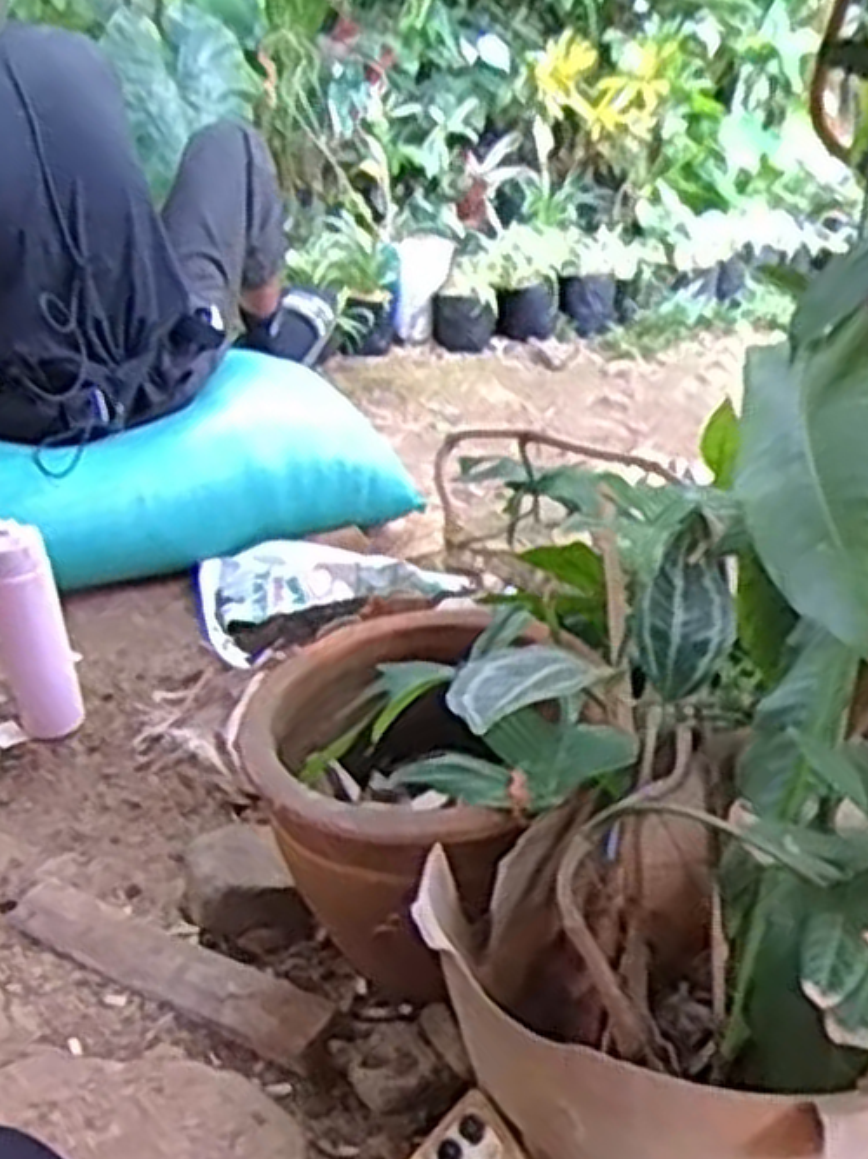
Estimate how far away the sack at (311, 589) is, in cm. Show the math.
Edges: (223, 663), (467, 577)
Real span ≈ 34.3 cm
Span in pixels = sqrt((467 - 223)^2 + (663 - 577)^2) = 259 px
Focal length ≈ 1300 px
Depth = focal length * real span / span in pixels = 1300 * 34.3 / 259 = 172.2 cm
